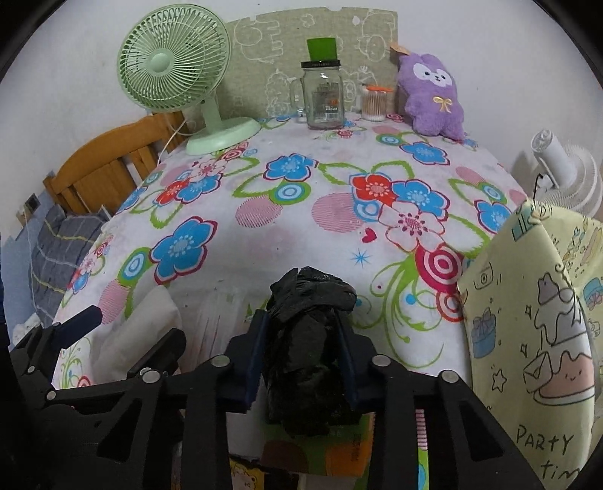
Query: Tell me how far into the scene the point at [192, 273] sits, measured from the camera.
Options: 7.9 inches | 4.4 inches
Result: 7.9 inches
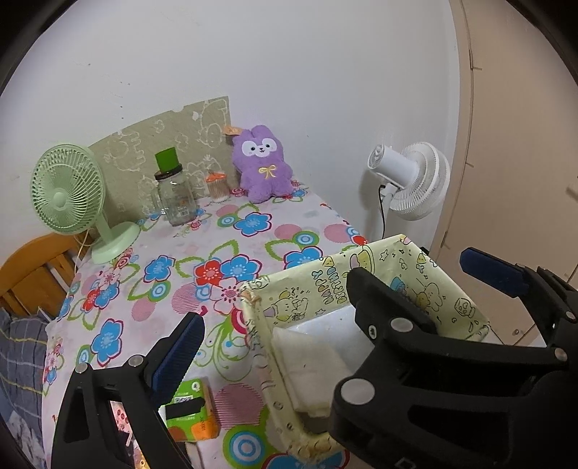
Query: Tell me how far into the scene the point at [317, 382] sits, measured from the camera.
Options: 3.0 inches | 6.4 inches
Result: 6.4 inches
